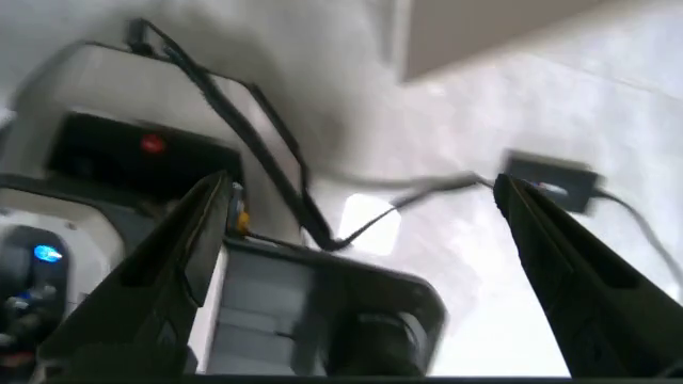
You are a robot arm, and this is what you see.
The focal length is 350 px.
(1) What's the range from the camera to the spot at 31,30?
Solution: 699mm
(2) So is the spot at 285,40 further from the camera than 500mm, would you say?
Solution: Yes
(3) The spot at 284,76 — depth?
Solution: 698mm
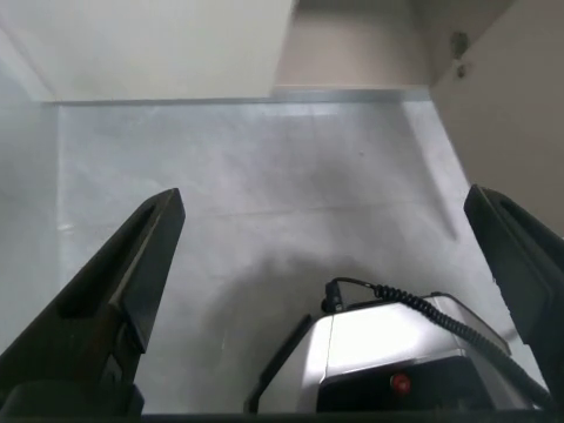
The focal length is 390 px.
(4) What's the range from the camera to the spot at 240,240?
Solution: 782mm
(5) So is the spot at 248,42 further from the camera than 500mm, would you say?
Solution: Yes
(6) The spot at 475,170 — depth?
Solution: 762mm
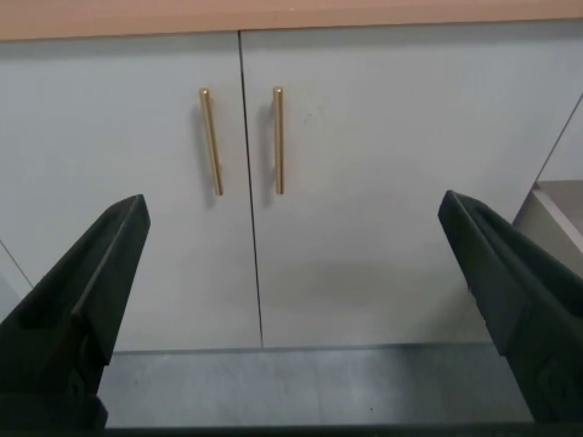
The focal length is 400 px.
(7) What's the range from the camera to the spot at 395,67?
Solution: 422mm
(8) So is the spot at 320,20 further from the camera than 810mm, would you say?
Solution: No
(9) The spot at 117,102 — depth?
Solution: 419mm
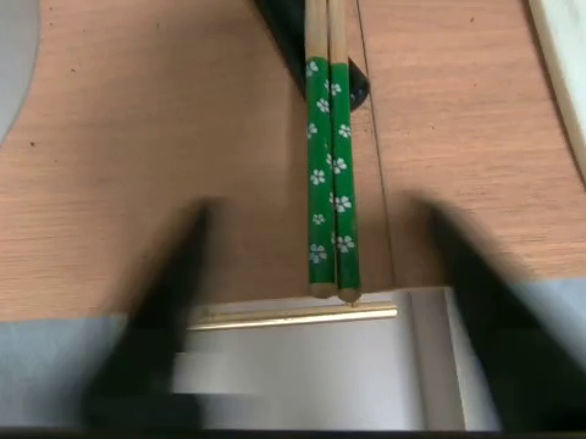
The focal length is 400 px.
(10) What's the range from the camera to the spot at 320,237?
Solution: 116mm
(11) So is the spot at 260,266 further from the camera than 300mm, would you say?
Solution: No
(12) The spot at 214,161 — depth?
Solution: 143mm
